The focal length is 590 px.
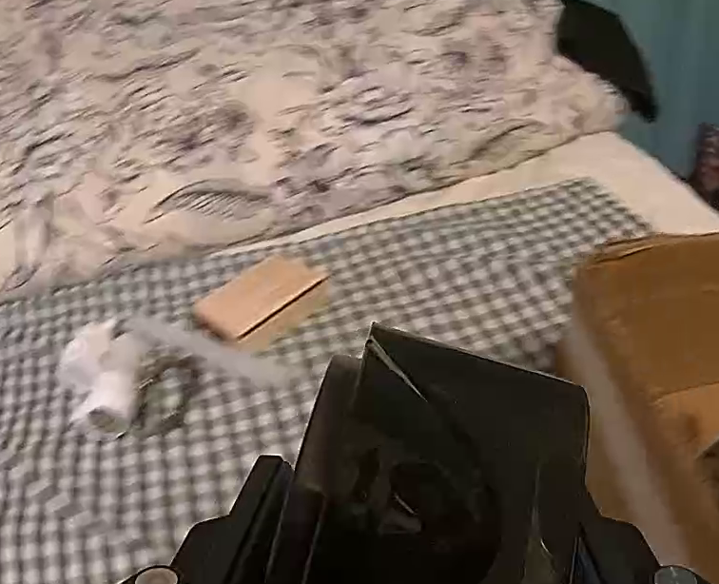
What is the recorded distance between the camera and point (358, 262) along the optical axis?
0.579 m

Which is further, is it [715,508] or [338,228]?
[338,228]

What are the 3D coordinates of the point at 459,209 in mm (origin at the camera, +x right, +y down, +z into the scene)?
(107, -89, 623)

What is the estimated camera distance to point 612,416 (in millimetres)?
266

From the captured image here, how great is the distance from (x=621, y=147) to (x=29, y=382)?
30.89 inches

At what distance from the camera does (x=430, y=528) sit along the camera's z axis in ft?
0.272

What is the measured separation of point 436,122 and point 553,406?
60.8 cm

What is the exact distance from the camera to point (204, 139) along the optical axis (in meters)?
0.599

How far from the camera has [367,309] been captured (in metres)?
0.521

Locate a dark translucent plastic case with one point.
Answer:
[437, 528]

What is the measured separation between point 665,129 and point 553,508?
1.902m

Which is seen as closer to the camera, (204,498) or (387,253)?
(204,498)

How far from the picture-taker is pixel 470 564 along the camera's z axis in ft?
0.266

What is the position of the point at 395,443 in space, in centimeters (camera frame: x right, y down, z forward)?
(0.5, 2.3, 8.8)

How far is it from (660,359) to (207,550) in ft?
1.195

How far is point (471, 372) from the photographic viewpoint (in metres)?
0.096

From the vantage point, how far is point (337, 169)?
0.629 meters

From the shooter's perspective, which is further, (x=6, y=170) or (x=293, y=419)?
(x=6, y=170)
